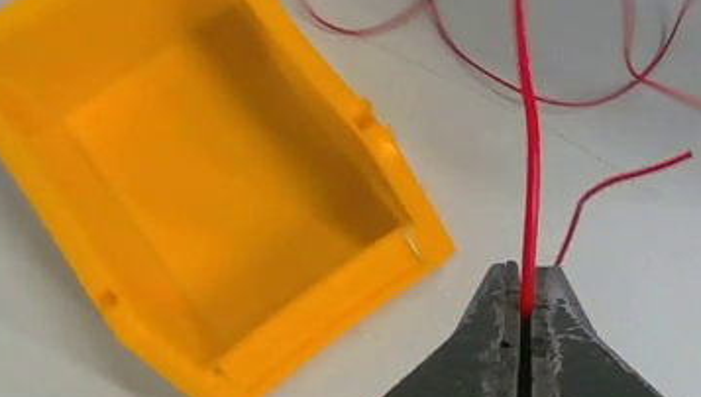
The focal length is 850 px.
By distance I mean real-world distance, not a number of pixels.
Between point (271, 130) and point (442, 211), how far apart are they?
0.293ft

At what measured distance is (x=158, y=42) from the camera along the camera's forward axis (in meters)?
0.425

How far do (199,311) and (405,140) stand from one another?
12.0cm

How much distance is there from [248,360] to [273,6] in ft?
0.463

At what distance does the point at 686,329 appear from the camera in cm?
37.2

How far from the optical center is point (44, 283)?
417 millimetres

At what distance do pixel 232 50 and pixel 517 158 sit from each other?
147 mm

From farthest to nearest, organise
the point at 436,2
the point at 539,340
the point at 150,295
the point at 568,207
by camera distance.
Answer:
1. the point at 436,2
2. the point at 568,207
3. the point at 150,295
4. the point at 539,340

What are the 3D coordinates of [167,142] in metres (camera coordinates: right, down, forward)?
(-0.082, -0.026, 0.422)

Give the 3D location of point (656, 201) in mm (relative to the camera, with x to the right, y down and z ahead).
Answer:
(147, 2, 387)

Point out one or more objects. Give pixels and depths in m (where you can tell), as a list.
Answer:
- orange bin (203, 152): 0.419 m
- cable (533, 95)

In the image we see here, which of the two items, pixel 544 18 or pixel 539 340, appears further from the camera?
pixel 544 18

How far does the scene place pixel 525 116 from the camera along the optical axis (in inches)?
15.94

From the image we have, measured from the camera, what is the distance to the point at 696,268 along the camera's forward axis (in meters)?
0.378

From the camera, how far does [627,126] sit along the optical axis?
15.63 inches

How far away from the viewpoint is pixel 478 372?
94mm

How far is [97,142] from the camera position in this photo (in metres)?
0.426

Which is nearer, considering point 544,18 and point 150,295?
point 150,295
